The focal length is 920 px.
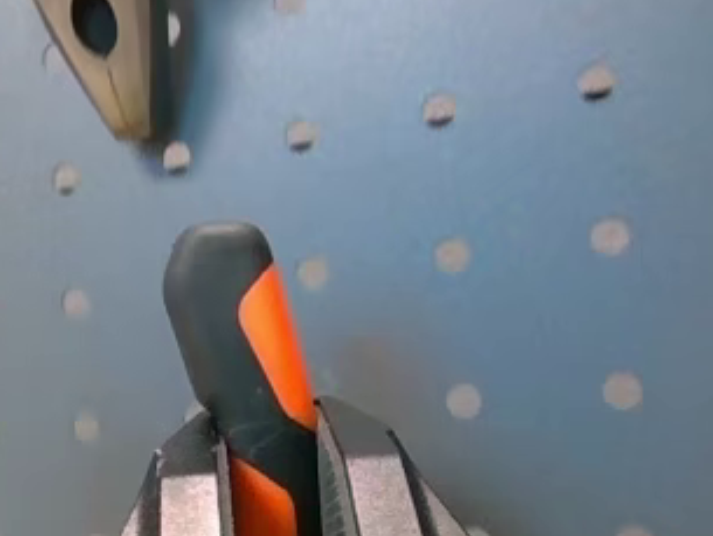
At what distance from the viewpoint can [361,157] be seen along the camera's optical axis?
0.208 meters

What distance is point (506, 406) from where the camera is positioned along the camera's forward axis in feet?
0.623

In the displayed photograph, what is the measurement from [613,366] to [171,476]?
0.349 ft

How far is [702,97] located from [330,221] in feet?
0.250

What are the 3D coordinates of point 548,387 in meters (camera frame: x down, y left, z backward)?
(0.024, -0.037, -0.188)

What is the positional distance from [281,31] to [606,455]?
0.383 feet

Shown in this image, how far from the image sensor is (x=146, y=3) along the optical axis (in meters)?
0.206

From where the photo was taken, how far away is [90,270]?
0.224 metres

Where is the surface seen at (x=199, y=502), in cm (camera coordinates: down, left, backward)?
(2.6, 1.8, -10.1)

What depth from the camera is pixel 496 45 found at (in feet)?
0.669

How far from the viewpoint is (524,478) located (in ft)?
0.609

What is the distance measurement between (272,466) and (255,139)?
0.116 m

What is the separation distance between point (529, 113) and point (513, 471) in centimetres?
7.3

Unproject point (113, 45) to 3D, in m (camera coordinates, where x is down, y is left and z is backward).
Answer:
(-0.051, 0.056, -0.214)

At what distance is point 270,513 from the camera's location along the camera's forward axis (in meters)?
0.114

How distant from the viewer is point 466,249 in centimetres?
19.9

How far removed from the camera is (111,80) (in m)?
0.210

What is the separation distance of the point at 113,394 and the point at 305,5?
0.101 m
